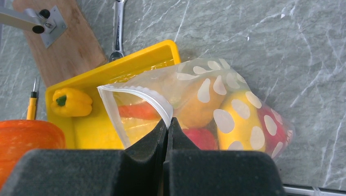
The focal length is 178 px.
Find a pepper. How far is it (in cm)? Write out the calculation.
Position in the image: (73, 102)
Edge pixels: (71, 87), (71, 116)
Size in the image = 116 - 87 = 29 px
True size ≈ 6.9 cm
Distance = focal length · true size / size in the image = 178 · 6.9 / 29 = 42.4 cm
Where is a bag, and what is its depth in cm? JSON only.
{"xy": [228, 94], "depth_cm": 25.1}
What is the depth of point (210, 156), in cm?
3.2
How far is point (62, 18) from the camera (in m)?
0.528
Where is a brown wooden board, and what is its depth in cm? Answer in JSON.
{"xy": [73, 49], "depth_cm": 50.4}
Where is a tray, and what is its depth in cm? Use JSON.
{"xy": [134, 61], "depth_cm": 39.2}
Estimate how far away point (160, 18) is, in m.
0.433
